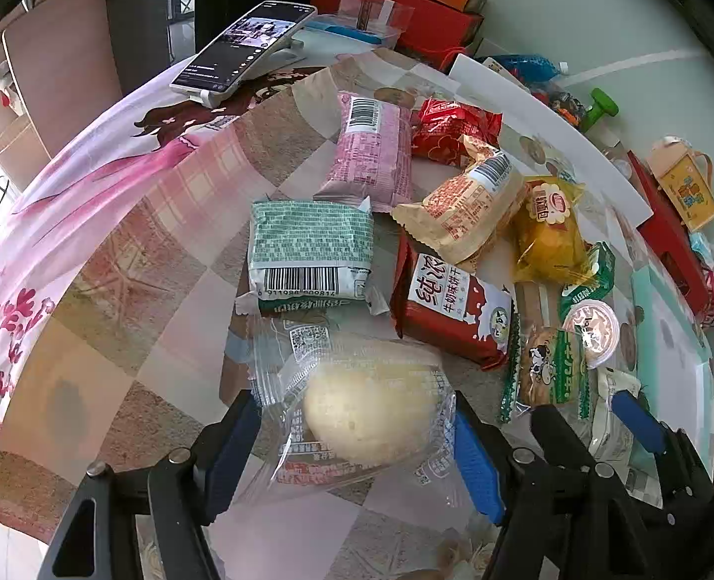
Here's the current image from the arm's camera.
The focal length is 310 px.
pixel (x=490, y=417) or pixel (x=369, y=429) in front - pixel (x=369, y=429)
extra camera distance pixel (x=489, y=416) compared to pixel (x=532, y=470) - 91 mm
est. distance pixel (x=490, y=417) to pixel (x=532, y=470) - 98 mm
pixel (x=210, y=199) range from camera - 144 mm
viewer distance to pixel (x=340, y=194) - 174 mm
depth at pixel (x=354, y=101) - 186 mm
